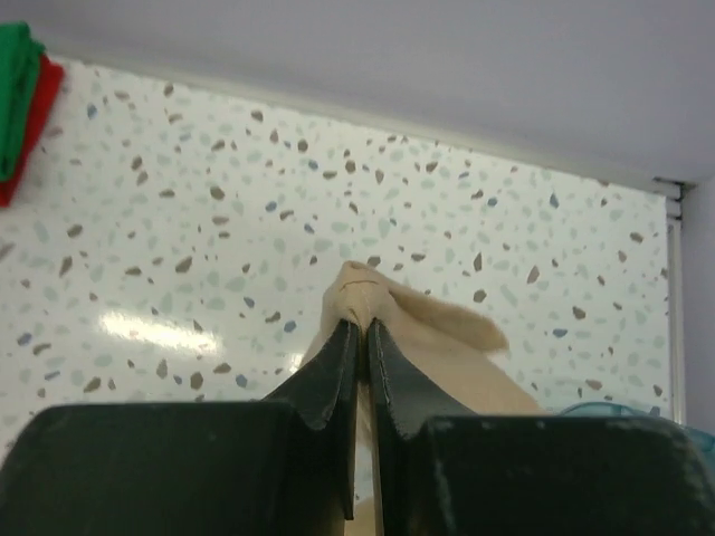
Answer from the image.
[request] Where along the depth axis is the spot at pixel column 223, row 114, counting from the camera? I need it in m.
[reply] 0.595 meters
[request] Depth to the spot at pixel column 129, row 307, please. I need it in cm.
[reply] 50.7 centimeters
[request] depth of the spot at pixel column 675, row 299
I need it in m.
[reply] 0.598 meters
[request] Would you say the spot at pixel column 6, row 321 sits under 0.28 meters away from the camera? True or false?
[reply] False
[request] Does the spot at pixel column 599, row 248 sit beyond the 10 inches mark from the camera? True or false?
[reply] True
